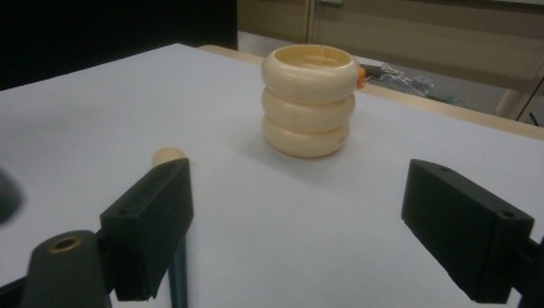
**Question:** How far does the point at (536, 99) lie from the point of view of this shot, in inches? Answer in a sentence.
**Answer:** The point at (536, 99) is at a depth of 55.0 in.

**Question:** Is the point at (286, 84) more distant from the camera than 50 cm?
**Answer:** No.

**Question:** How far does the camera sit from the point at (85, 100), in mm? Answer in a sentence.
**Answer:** In this image, the depth of the point at (85, 100) is roughly 423 mm.

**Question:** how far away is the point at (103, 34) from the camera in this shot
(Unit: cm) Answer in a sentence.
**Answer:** The point at (103, 34) appears at a camera distance of 84.1 cm.

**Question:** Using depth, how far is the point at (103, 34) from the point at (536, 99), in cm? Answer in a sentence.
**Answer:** The point at (536, 99) lies at a distance from the point at (103, 34) of about 193.2 cm.

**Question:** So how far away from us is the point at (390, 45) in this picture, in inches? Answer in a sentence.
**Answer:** Measured from the camera, the point at (390, 45) is 64.7 in away.

